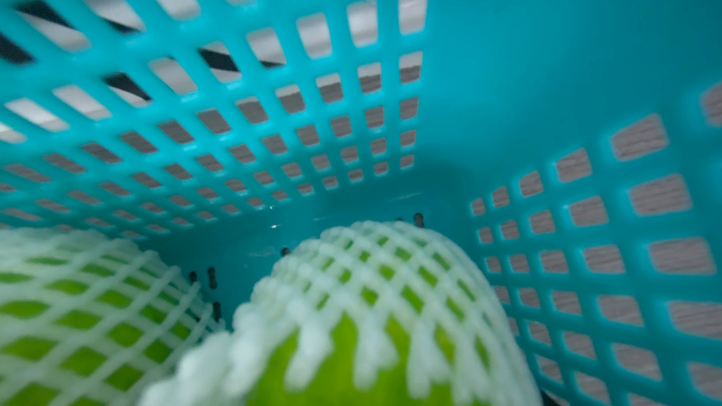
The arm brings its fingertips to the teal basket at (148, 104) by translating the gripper 62 mm to the left, 82 mm up and 17 mm forward.
